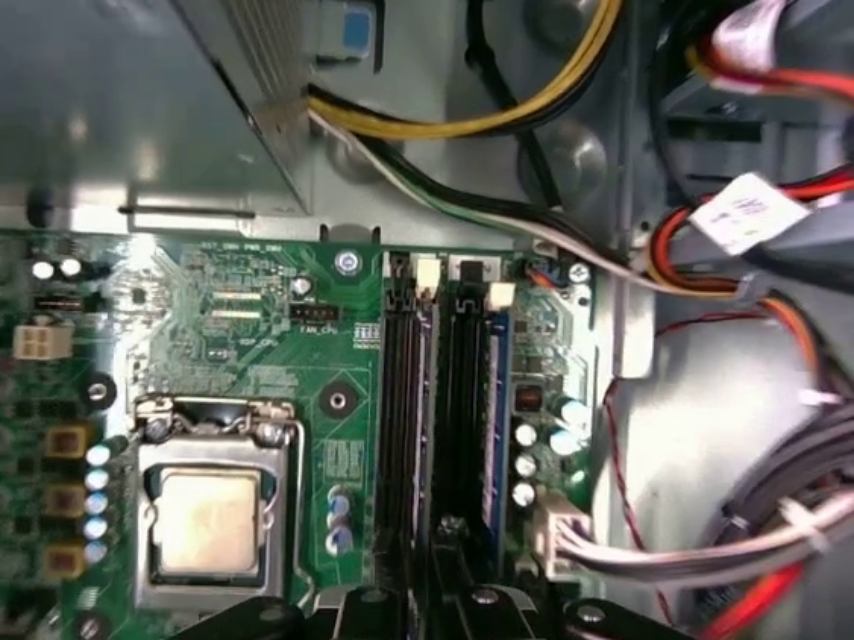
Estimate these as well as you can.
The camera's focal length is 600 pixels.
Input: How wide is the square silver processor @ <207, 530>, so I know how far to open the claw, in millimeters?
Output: It measures about 32 millimeters.
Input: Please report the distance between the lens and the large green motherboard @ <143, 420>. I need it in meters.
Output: Somewhere near 0.18 meters.
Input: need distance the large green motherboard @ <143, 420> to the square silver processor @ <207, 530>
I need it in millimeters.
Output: Around 39 millimeters.
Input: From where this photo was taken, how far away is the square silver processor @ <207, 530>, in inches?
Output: Around 7 inches.
